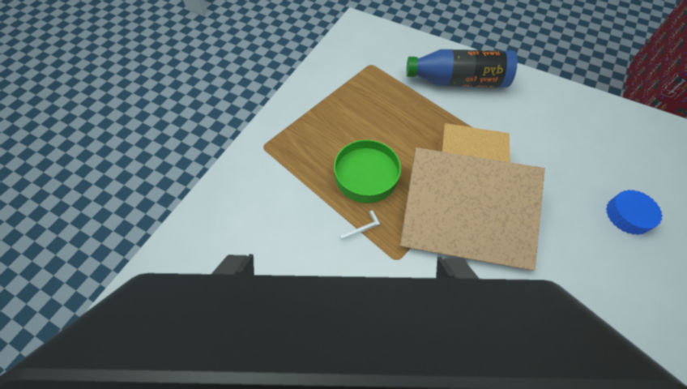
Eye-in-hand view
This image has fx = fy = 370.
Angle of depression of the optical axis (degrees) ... 60 deg
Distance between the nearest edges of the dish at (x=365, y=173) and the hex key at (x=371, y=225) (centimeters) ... 1.3 centimeters
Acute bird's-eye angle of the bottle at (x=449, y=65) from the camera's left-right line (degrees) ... 2 deg
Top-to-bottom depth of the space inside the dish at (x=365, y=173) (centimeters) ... 1.7 centimeters
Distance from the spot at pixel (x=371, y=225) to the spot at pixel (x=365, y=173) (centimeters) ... 7.7 centimeters
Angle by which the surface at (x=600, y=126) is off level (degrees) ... 0 deg
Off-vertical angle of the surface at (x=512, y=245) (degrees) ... 70 deg
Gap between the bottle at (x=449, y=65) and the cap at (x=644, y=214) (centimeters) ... 21.2 centimeters
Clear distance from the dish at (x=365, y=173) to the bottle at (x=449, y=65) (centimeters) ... 13.8 centimeters
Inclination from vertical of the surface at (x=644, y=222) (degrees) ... 90 deg
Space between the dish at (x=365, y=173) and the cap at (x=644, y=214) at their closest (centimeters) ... 27.0 centimeters
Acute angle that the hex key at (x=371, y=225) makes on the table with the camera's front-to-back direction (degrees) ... 66 deg
